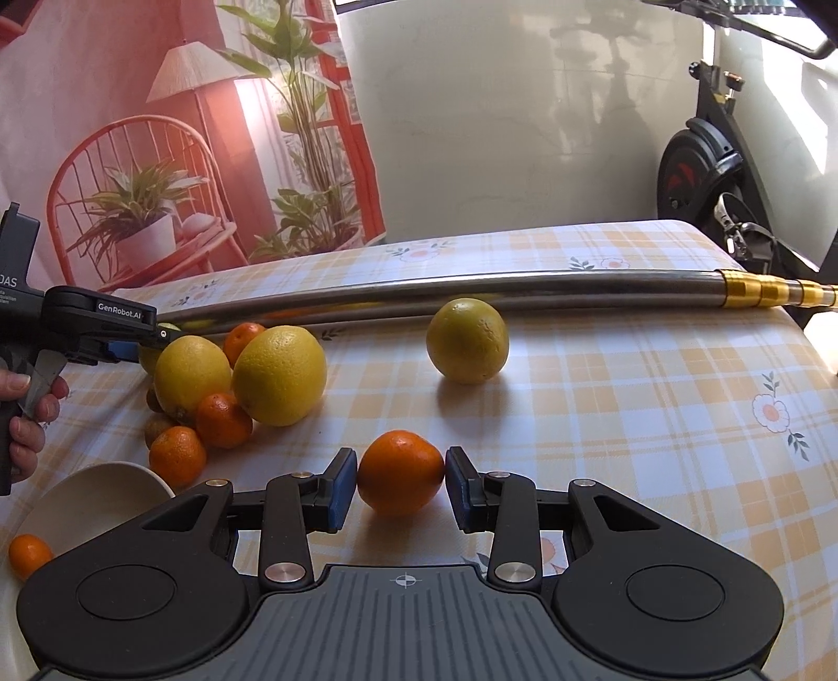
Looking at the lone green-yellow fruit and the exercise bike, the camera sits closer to the lone green-yellow fruit.
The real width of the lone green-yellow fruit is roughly 46 millimeters.
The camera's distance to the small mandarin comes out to 132 millimeters.
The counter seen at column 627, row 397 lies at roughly 192 millimeters from the camera.
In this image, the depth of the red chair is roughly 796 millimeters.
